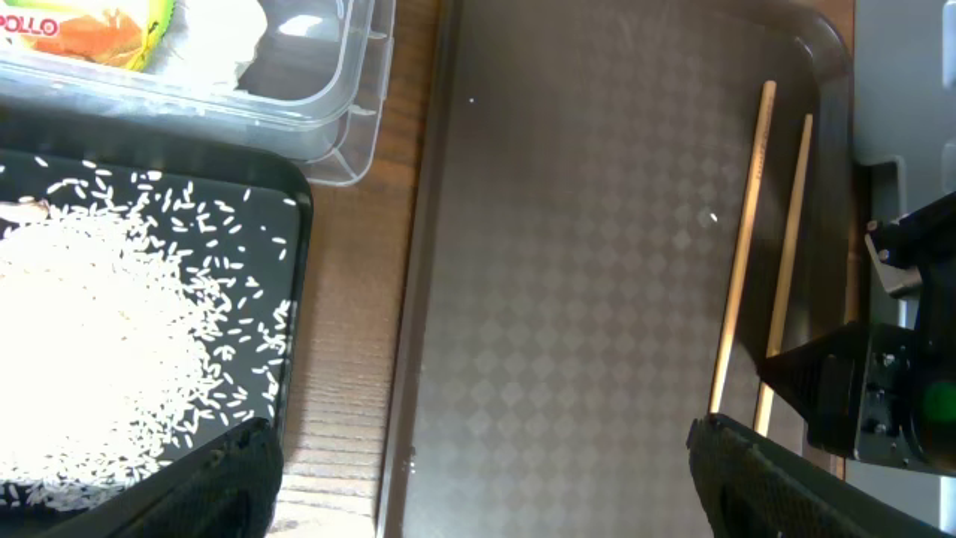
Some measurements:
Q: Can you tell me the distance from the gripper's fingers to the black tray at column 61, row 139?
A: 25.7 centimeters
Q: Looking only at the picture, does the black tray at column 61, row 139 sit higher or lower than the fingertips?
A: higher
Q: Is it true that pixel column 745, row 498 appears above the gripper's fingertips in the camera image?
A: no
